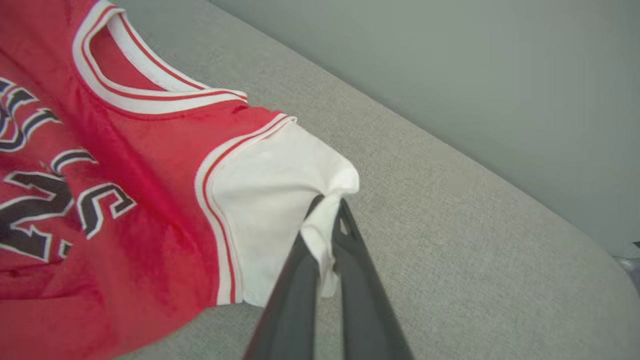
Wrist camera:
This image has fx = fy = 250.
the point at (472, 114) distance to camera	37.9 cm
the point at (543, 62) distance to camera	28.0 cm
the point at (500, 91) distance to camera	33.6 cm
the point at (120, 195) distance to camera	17.6 cm
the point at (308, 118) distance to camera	25.9 cm
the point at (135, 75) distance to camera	21.2 cm
